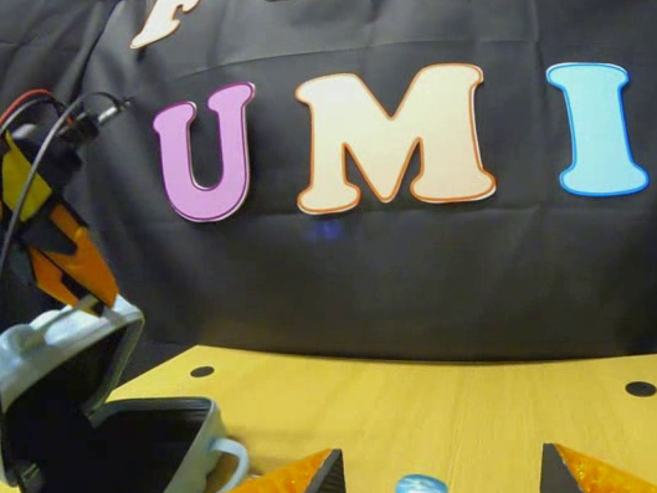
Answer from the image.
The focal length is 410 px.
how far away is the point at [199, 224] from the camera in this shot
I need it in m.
about 0.875 m
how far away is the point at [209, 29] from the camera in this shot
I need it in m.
about 0.818 m
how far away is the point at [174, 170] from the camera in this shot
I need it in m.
about 0.869 m
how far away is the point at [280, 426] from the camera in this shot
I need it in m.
about 0.571 m
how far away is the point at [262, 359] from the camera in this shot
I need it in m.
about 0.857 m
